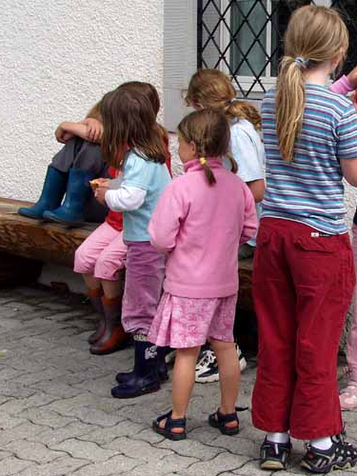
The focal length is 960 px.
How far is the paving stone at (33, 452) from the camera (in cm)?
388.9
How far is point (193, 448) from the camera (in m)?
3.906
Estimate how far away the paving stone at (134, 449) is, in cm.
389.8
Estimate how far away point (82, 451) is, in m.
3.896
